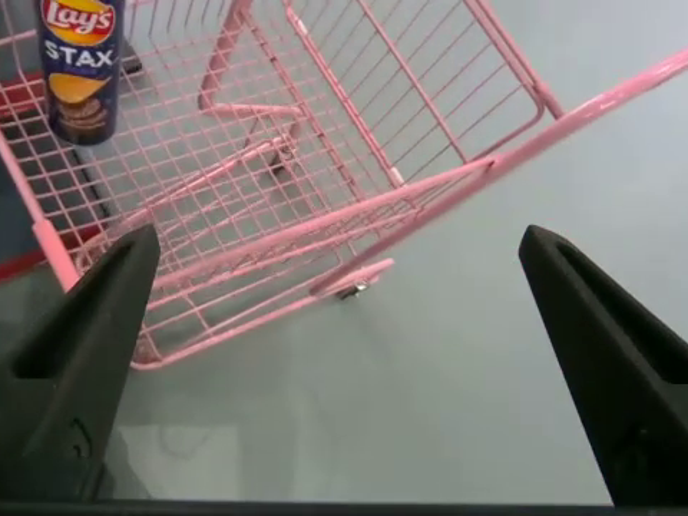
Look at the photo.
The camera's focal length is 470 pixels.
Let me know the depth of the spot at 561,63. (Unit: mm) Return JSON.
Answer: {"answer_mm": 1629}
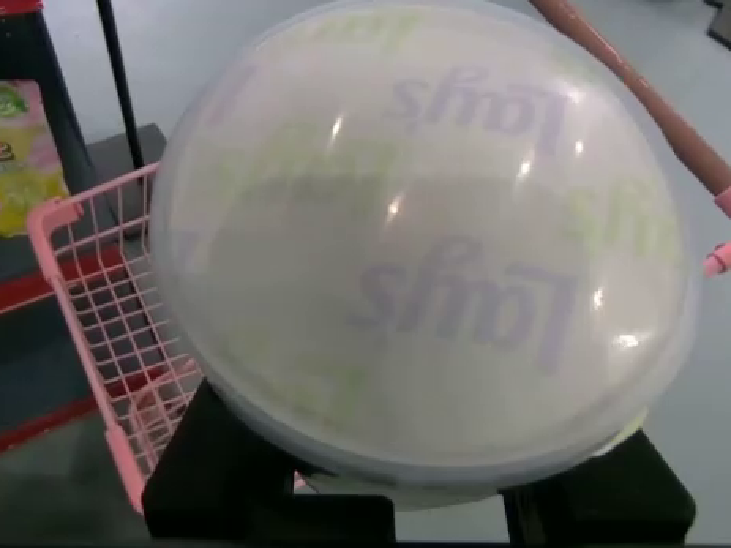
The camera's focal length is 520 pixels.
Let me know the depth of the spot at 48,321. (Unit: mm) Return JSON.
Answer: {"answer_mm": 987}
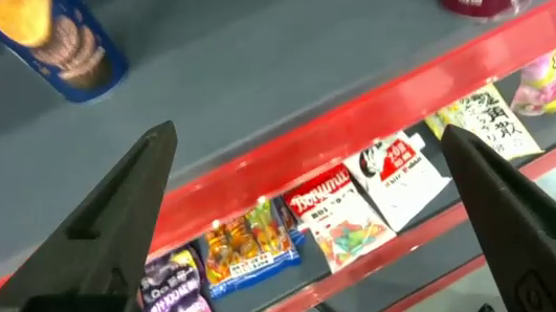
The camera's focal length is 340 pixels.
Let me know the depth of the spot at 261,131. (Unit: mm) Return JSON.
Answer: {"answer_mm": 239}
